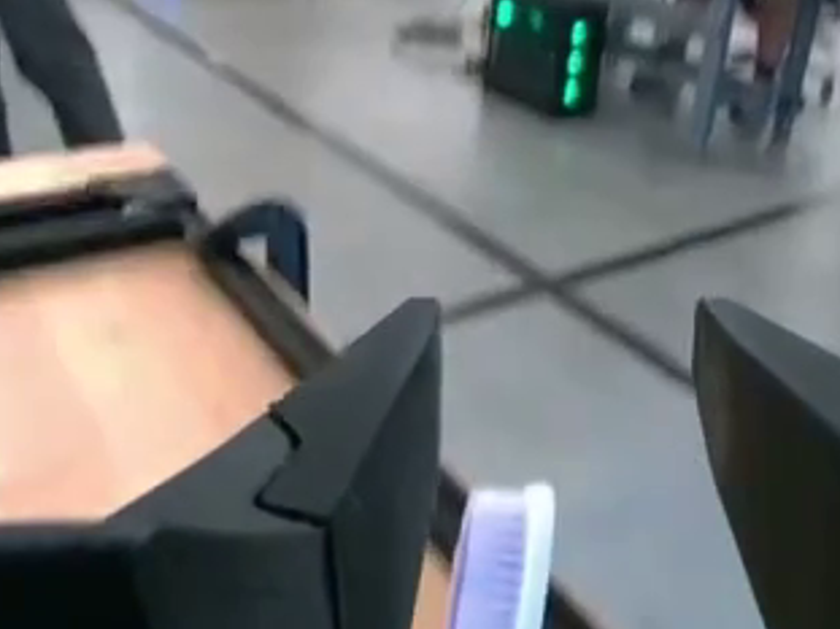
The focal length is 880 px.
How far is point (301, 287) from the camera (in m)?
0.592
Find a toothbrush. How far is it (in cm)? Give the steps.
Pixel: (503, 562)
Endpoints: (451, 576), (548, 583)
Size in the image = √((548 − 451)² + (583 − 576)²) = 97 px
Actual size ≈ 1.7 cm
Depth = focal length × actual size ÷ size in the image = 880 × 1.7 ÷ 97 = 15.4 cm
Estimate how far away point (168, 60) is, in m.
3.862
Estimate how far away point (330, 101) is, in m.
3.551
